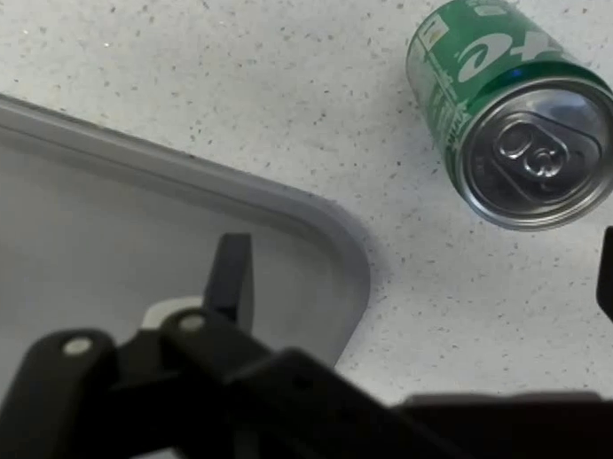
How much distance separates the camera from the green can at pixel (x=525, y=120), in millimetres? 196 millimetres.
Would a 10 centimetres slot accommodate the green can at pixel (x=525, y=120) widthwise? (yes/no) Yes.
